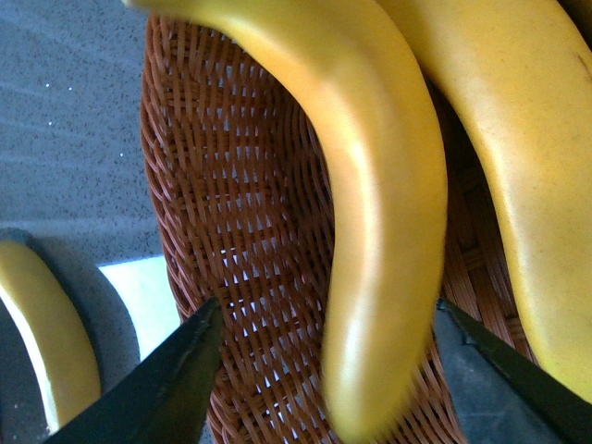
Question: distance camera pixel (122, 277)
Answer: 0.279 metres

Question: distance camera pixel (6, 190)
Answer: 0.353 metres

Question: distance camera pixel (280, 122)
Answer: 0.189 metres

